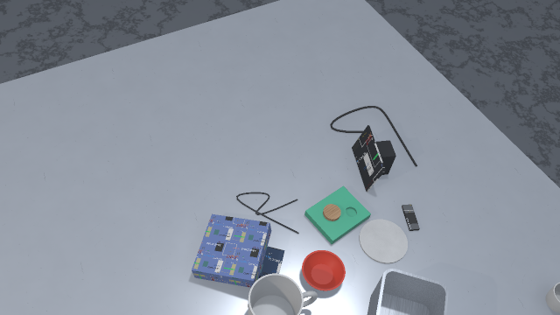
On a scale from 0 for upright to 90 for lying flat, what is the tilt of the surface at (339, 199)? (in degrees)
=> 90
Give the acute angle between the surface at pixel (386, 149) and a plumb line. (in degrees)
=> 90
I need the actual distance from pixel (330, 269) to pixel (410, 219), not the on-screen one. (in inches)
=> 8
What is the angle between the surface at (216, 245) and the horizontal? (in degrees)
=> 10
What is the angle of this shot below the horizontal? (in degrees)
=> 53
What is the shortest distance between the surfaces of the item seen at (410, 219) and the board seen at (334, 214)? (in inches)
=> 3
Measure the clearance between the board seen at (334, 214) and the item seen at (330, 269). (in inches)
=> 1
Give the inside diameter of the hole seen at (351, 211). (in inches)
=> 1
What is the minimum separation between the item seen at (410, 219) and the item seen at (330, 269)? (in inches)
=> 7
